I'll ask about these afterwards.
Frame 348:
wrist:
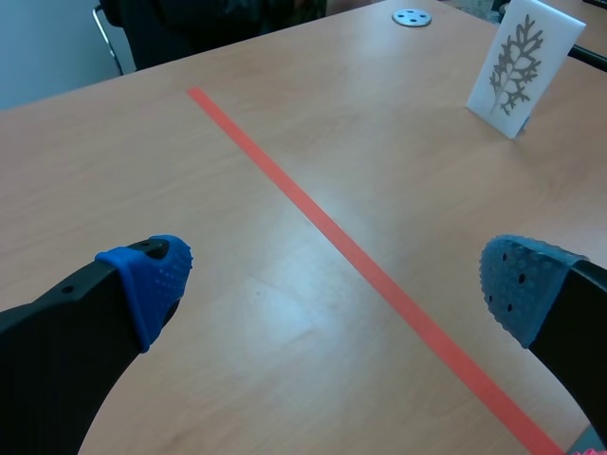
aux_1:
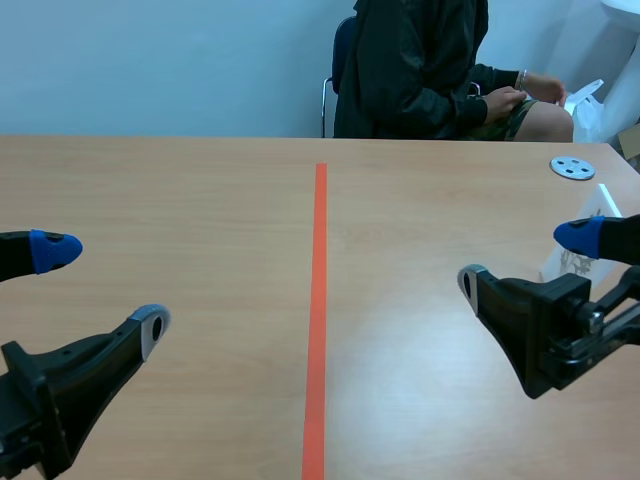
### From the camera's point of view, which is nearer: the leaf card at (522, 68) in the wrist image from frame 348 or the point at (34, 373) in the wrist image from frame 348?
The point at (34, 373) in the wrist image from frame 348, it seems.

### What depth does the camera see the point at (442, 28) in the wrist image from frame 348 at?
The camera is 70.6 cm from the point at (442, 28) in the wrist image from frame 348.

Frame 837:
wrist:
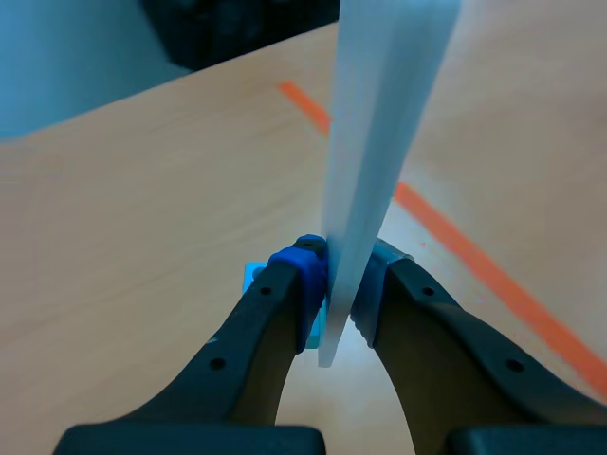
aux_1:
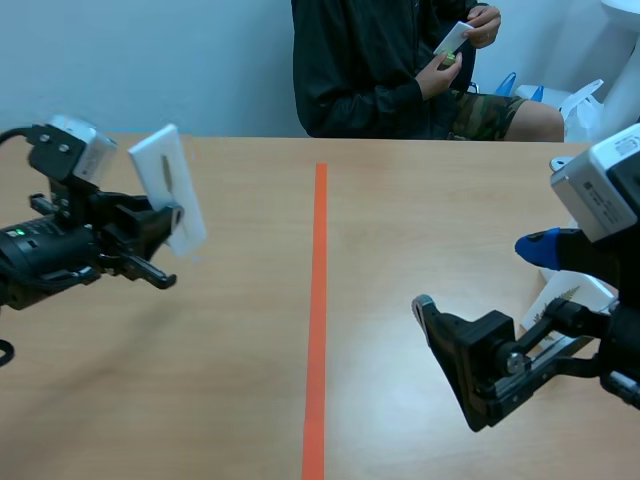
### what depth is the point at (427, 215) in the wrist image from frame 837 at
I'd estimate 30.6 cm.

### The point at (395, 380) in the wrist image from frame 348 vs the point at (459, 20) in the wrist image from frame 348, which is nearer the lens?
Going with the point at (395, 380) in the wrist image from frame 348.

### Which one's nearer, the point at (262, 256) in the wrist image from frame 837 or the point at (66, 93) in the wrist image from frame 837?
Pretty sure it's the point at (262, 256) in the wrist image from frame 837.

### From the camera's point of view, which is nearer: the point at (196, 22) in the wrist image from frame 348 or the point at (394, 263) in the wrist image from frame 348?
Closer: the point at (394, 263) in the wrist image from frame 348

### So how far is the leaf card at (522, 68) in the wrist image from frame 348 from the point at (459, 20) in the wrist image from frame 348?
36.1 cm or so.

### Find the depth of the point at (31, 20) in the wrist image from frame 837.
Roughly 71.6 cm.

